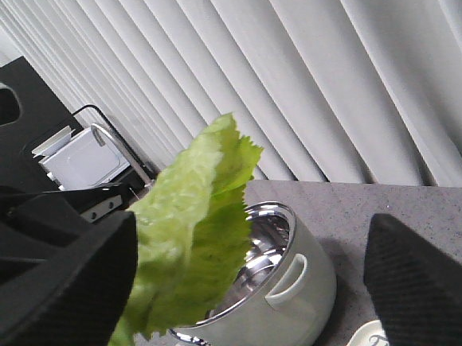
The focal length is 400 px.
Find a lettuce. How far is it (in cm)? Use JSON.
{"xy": [193, 228], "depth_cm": 14.1}
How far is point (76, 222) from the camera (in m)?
0.194
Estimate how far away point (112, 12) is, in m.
1.086
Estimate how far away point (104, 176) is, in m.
1.885
